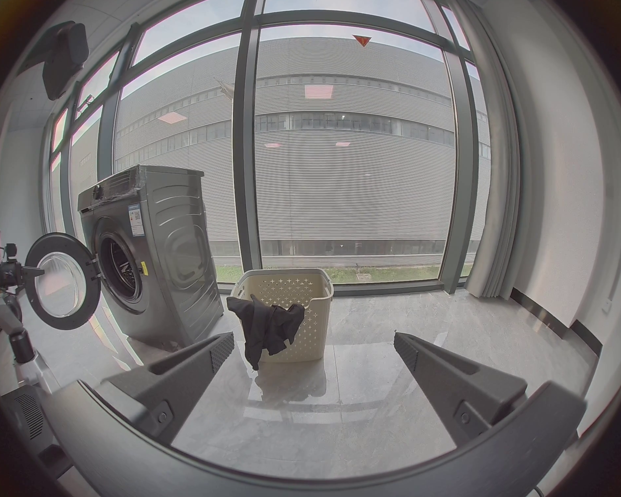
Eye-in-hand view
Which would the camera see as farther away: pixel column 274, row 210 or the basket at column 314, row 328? Probably pixel column 274, row 210.
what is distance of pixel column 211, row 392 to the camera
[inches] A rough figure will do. Its depth is about 19 in.
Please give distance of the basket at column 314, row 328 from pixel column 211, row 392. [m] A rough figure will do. Roughly 0.51 m.
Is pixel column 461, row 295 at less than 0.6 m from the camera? No.
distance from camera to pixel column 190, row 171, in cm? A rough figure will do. Roughly 65 cm from the viewpoint.
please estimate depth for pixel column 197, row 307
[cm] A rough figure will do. Somewhere near 71 cm.
